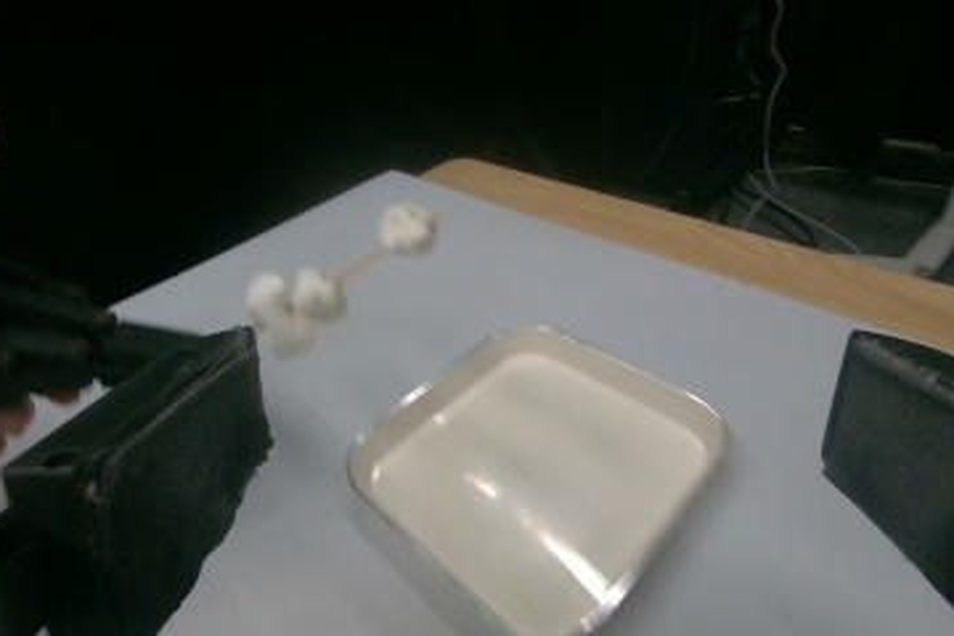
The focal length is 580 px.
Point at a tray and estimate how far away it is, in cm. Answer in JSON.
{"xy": [533, 465], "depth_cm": 29.4}
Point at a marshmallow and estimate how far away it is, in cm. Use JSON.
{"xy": [319, 298], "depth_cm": 21.5}
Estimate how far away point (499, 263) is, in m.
0.455
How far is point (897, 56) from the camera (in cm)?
133.9
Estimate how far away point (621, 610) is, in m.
0.233
